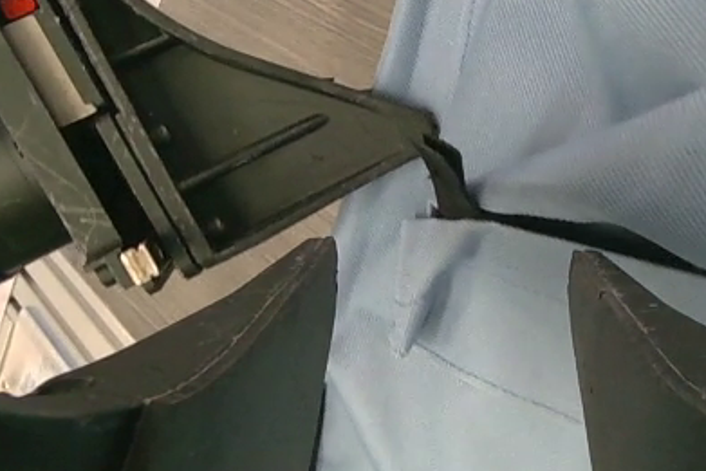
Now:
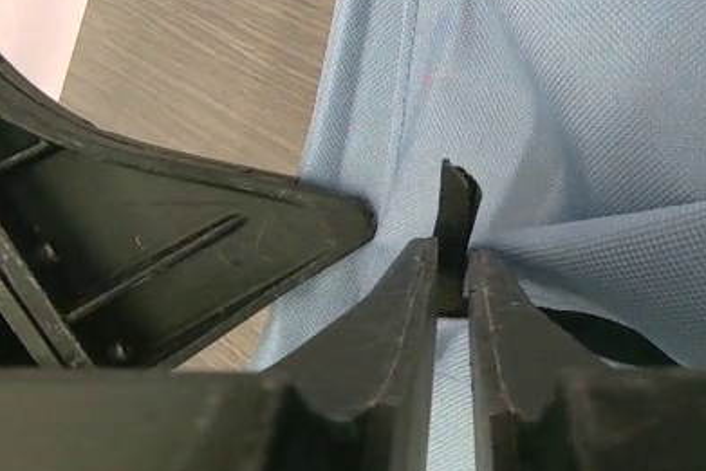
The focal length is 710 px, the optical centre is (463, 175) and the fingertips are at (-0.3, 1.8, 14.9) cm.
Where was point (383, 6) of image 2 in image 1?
out of view
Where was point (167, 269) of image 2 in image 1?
[260, 156]
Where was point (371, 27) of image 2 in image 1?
out of view
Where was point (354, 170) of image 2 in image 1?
[422, 85]
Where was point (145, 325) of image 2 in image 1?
[240, 204]
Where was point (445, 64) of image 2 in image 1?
out of view
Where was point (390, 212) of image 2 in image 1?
[452, 122]
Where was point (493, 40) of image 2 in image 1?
out of view
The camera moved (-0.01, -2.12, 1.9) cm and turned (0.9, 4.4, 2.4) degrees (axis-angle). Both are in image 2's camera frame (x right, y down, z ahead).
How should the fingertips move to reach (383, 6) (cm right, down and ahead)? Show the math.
In image 1: out of view, so can't triangulate
Depth by eye: about 19.2 cm
Right of the camera = (x - centre x) * depth / focal length = (383 - 463) * 19.2 / 710 = -2.2 cm
Down from the camera = (y - centre y) * depth / focal length = (6 - 175) * 19.2 / 710 = -4.6 cm
Offset = (right, down, depth) - fingertips = (-2.2, -4.6, 19.2) - (-0.3, 1.8, 14.9) = (-1.9, -6.4, 4.3) cm
Is that point where the fingertips would close? no
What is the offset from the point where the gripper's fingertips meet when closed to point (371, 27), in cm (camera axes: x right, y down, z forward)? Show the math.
In image 1: out of view, so can't triangulate
Depth by eye: about 19.4 cm
Right of the camera = (x - centre x) * depth / focal length = (371 - 463) * 19.4 / 710 = -2.5 cm
Down from the camera = (y - centre y) * depth / focal length = (27 - 175) * 19.4 / 710 = -4.0 cm
Offset = (right, down, depth) - fingertips = (-2.5, -4.0, 19.4) - (-0.3, 1.8, 14.9) = (-2.2, -5.8, 4.5) cm
Is that point where the fingertips would close? no
